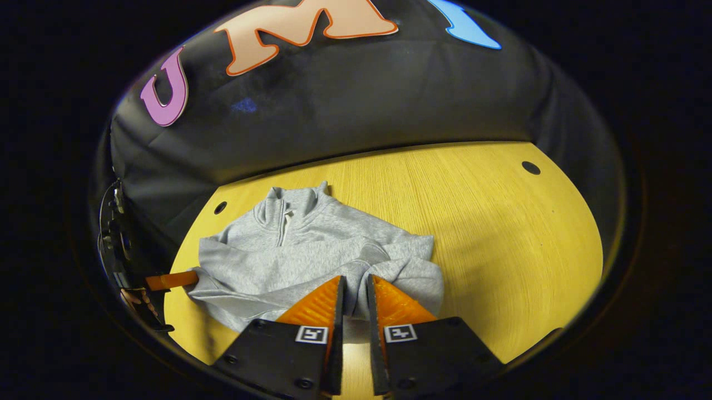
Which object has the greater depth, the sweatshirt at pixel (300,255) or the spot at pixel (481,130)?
The spot at pixel (481,130)
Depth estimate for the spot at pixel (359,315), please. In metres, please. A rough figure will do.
0.11m
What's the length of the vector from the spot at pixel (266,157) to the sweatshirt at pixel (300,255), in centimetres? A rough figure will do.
32cm
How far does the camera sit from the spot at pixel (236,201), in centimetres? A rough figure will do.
42cm
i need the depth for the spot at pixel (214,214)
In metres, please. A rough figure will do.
0.41m
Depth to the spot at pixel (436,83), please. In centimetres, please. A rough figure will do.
23cm
